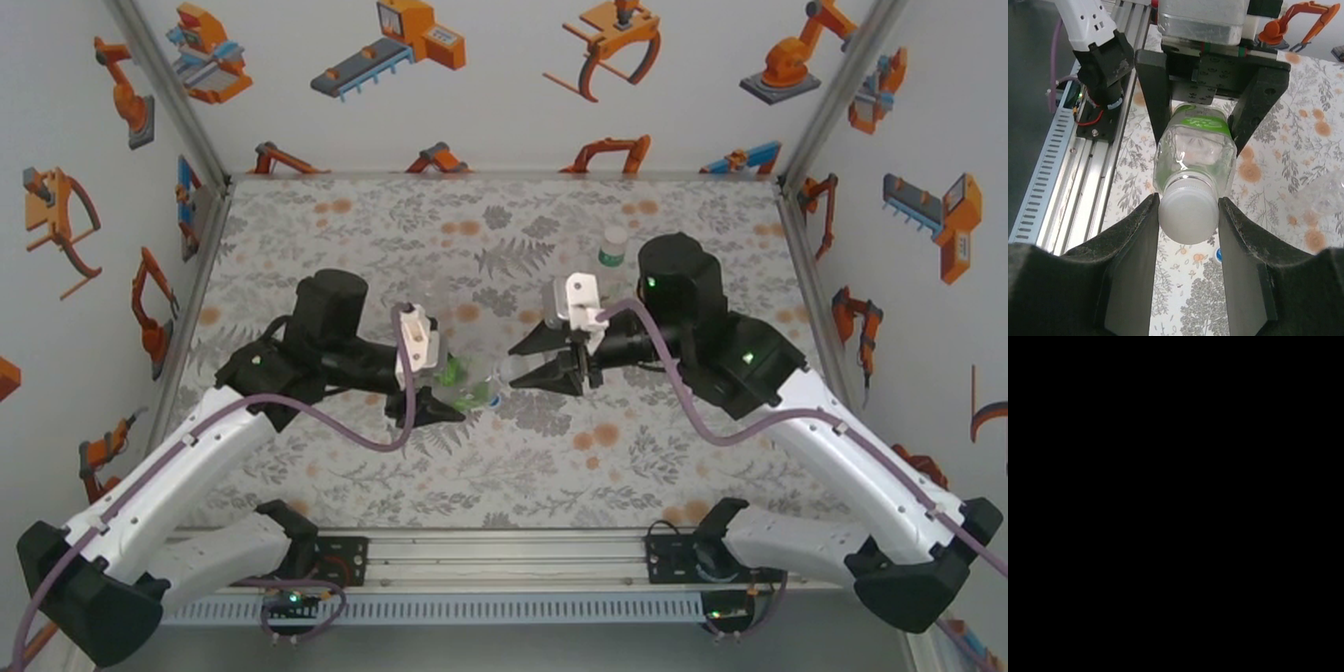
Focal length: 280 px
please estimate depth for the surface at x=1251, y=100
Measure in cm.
Approximately 19 cm.
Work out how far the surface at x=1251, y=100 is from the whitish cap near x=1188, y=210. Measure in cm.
Approximately 10 cm.
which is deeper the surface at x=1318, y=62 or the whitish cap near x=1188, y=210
The surface at x=1318, y=62.
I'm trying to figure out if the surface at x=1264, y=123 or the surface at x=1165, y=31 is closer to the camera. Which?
The surface at x=1165, y=31.
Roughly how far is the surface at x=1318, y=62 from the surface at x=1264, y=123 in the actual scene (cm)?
Approximately 28 cm.
